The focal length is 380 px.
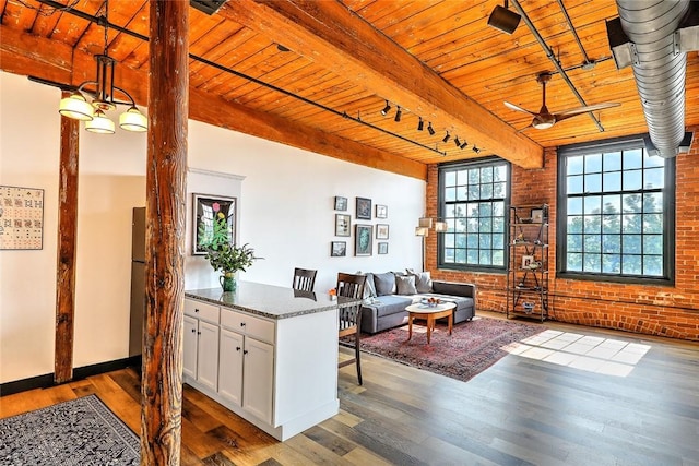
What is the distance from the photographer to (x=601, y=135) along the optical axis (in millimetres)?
6219

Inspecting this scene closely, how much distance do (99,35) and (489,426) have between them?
471cm

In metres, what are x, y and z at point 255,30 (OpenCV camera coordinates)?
(-0.65, -1.41, 2.60)

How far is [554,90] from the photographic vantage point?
14.3 feet

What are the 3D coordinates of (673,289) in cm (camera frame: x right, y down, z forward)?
(495, 87, 576)

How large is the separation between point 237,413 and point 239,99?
147 inches

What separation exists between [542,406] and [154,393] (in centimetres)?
306

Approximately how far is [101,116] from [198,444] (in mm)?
2582

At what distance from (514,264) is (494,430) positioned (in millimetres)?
4976

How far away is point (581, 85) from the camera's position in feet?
13.8

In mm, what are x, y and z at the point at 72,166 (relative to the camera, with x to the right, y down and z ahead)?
(-2687, -647, 3652)

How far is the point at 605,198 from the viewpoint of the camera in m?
6.45

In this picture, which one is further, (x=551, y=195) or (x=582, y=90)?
(x=551, y=195)

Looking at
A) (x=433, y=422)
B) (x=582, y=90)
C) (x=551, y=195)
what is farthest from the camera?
(x=551, y=195)

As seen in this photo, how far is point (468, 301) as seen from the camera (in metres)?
6.37

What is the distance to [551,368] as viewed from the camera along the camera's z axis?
13.8ft

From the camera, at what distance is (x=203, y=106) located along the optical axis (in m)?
4.60

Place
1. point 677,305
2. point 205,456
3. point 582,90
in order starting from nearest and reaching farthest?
point 205,456 < point 582,90 < point 677,305

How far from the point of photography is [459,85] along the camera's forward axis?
427 cm

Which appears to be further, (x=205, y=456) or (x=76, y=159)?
(x=76, y=159)

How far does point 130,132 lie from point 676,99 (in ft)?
17.5

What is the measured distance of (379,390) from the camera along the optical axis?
3543 millimetres

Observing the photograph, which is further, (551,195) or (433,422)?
(551,195)
